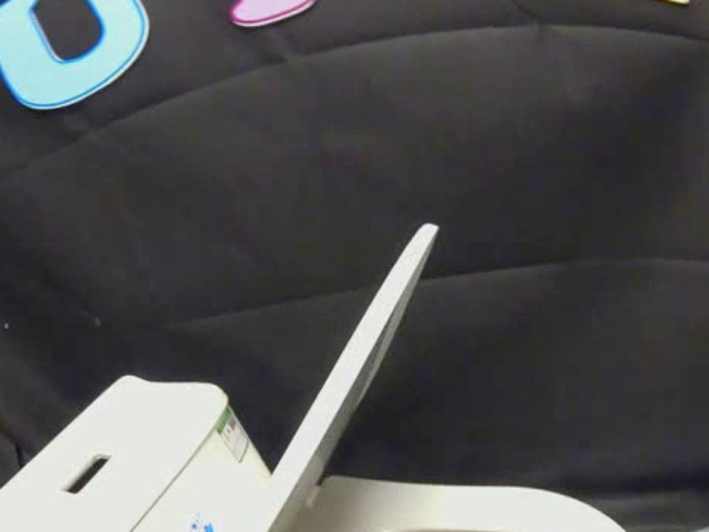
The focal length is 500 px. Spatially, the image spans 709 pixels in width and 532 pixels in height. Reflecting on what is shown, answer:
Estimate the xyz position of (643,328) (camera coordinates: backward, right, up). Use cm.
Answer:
(-63.2, 41.8, -6.7)

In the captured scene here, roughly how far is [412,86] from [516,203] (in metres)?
0.210

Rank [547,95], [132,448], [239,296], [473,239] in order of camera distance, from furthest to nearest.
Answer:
[239,296] > [473,239] > [547,95] > [132,448]

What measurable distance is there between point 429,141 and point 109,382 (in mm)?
798

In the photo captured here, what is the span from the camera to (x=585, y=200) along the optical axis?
606 mm

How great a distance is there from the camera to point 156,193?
0.745m

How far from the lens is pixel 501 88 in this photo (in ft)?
1.919

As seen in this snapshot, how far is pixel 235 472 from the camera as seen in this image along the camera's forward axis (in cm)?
51.2

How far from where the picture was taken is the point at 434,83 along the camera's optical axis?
60.5 cm

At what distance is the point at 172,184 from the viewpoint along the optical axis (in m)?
0.735

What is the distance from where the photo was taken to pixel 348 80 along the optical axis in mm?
629

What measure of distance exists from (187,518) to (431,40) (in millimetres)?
703

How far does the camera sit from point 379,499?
51.3 centimetres

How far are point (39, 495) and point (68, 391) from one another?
2.174ft

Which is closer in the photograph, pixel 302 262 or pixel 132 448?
pixel 132 448

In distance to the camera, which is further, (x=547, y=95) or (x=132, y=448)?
(x=547, y=95)

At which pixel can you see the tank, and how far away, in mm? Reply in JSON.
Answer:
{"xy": [101, 500], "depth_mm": 376}

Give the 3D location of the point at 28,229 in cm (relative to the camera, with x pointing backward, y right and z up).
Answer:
(-82.5, -60.7, 11.9)
